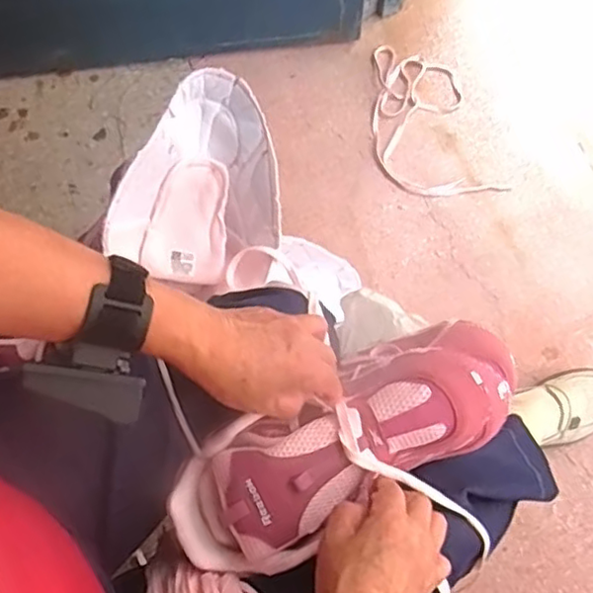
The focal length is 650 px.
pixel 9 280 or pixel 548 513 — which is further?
pixel 548 513

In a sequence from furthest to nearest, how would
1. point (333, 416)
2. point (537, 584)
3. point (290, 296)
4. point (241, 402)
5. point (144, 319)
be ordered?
point (537, 584) > point (290, 296) > point (333, 416) > point (241, 402) > point (144, 319)

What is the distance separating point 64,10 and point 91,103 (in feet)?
0.514

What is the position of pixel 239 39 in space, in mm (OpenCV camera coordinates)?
(-91, -412, 1037)

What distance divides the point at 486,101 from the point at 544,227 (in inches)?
9.40

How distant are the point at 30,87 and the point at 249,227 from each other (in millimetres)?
624

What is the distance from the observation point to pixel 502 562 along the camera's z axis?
87.0cm

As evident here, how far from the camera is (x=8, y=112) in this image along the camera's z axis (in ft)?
3.450

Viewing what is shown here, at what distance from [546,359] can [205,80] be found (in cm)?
63.5

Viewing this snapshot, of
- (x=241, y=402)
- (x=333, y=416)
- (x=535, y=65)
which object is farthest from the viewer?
(x=535, y=65)

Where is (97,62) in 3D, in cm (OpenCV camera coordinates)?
(-32.4, -38.0, 105.0)

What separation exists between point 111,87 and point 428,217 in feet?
1.819

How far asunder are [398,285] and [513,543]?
388 mm

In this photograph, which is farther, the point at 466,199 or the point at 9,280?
the point at 466,199

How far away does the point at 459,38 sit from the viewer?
1113 mm

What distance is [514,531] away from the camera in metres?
0.875

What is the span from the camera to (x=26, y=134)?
103.8 centimetres

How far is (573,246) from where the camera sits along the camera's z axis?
100.2 centimetres

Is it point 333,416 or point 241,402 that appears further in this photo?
point 333,416

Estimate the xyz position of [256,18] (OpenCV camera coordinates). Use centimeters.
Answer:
(-6.2, -43.1, 100.2)

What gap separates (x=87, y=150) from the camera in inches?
40.36

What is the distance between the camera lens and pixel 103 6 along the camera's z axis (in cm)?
92.4

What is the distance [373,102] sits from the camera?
41.73 inches
